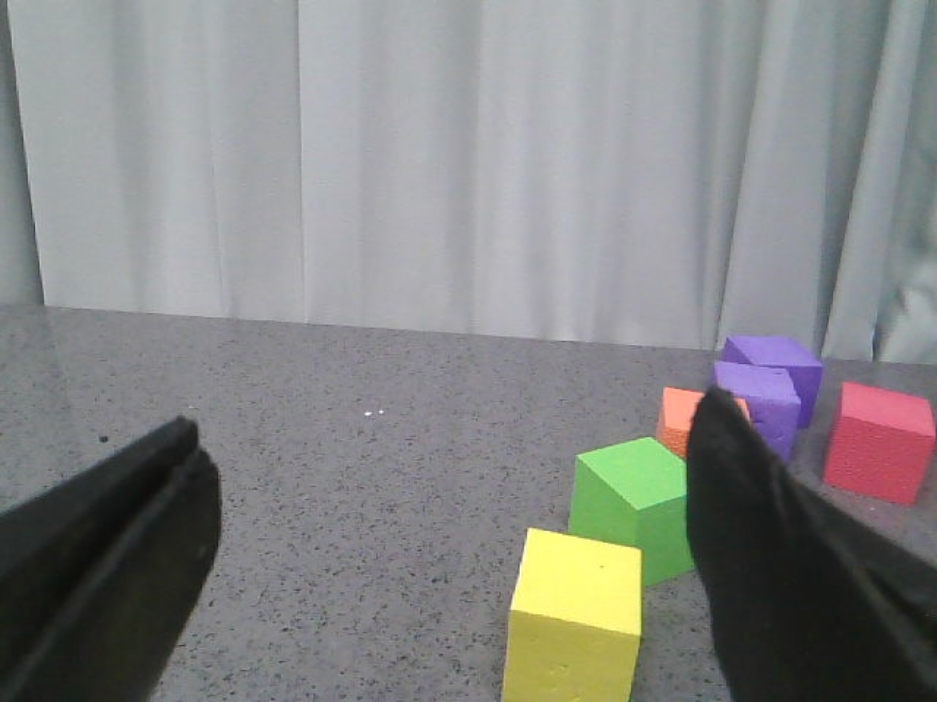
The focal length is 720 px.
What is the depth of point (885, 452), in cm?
51.6
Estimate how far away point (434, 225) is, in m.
0.744
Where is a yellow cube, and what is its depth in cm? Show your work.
Location: (574, 622)
Edges: (510, 614), (640, 625)
Apparent size = sqrt((640 - 510)^2 + (625 - 614)^2) = 130 px
True size: about 5.9 cm
Distance = focal length * true size / apparent size = 720 * 5.9 / 130 = 32.7 cm
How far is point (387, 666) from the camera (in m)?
0.376
